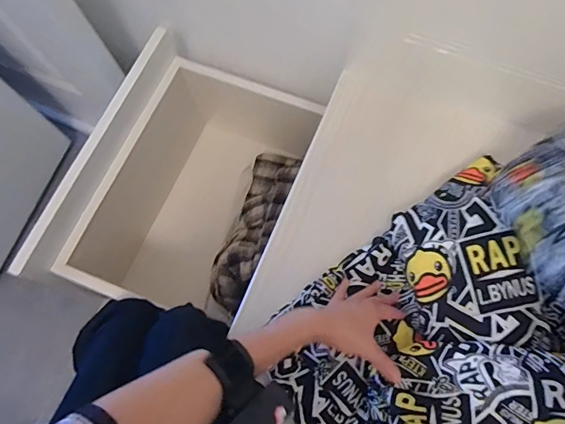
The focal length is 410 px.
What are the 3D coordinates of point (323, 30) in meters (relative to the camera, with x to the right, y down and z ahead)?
(0.100, -0.438, 0.996)

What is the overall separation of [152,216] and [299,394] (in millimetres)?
564

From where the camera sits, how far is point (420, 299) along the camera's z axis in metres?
0.50

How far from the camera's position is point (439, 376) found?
43.4 cm

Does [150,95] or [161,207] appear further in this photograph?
[161,207]

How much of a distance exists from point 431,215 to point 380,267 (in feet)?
0.31

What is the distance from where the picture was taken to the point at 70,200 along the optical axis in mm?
677

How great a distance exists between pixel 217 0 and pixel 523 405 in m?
0.90

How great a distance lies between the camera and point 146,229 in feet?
2.98

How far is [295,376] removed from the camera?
48.7 cm

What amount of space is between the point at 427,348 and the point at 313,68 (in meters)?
0.79

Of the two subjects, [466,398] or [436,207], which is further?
[436,207]

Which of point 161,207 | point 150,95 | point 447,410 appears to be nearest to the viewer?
point 447,410

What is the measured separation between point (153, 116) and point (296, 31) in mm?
434

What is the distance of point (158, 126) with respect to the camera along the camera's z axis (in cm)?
78.5

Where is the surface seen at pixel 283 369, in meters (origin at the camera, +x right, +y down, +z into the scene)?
(0.002, 0.189, 0.489)

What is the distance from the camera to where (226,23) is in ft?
3.06

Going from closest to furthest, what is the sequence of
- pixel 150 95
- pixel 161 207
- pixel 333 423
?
pixel 333 423
pixel 150 95
pixel 161 207

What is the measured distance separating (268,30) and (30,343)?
3.058 feet

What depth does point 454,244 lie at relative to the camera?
19.07 inches

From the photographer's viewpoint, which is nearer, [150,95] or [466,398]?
[466,398]

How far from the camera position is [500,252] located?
46.9cm

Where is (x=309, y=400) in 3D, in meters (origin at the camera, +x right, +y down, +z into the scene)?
(0.033, 0.225, 0.483)
